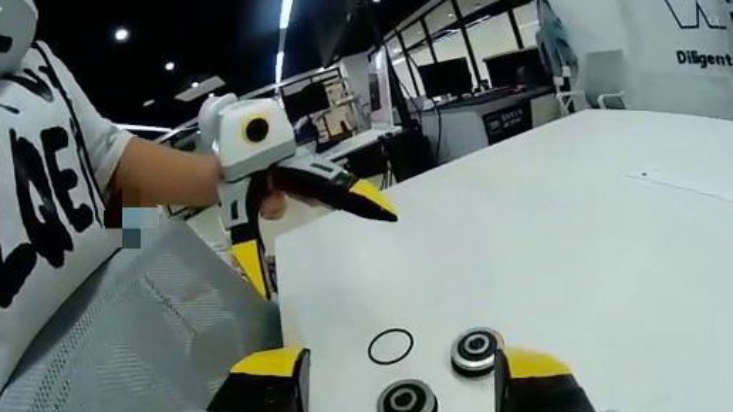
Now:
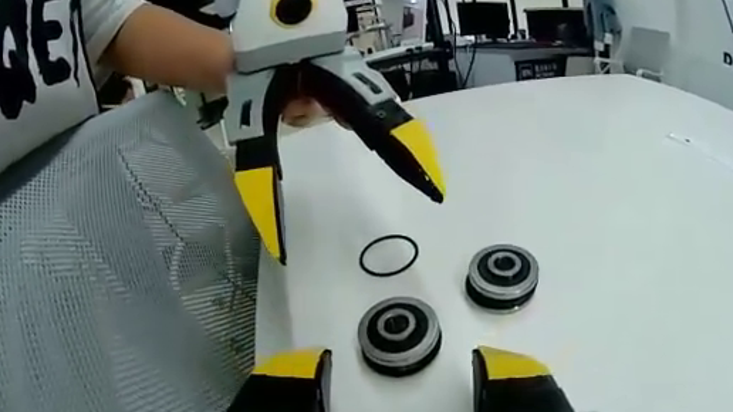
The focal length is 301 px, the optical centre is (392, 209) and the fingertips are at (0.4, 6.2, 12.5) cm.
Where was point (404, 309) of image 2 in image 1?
[407, 388]
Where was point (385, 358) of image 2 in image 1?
out of view
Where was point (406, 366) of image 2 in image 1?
out of view
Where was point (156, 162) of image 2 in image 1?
[178, 283]
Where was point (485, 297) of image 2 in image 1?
[468, 371]
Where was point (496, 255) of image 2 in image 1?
[473, 338]
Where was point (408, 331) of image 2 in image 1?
[412, 403]
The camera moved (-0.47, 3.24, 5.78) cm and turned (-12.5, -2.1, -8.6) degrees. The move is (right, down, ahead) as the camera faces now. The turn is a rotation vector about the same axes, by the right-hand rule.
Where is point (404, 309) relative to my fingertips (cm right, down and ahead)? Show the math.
Same point in image 1: (407, 388)
Lens distortion: too large to triangulate
Depth ≈ 15.4 cm
Right of the camera ≈ 0.6 cm
Down from the camera ≈ 5.3 cm
From the fingertips = (right, down, depth) - fingertips = (0.6, 5.3, 15.4) - (0.4, 6.2, 12.5) = (0.2, -0.9, 2.9) cm
Would the fingertips close on that exact spot? no
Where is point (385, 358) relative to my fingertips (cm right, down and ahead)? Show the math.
Same point in image 1: out of view, so can't triangulate
Depth ≈ 13.2 cm
Right of the camera ≈ -0.3 cm
Down from the camera ≈ 7.2 cm
From the fingertips = (right, down, depth) - fingertips = (-0.3, 7.2, 13.2) - (0.4, 6.2, 12.5) = (-0.7, 1.0, 0.7) cm
Would the fingertips close on that exact spot? maybe
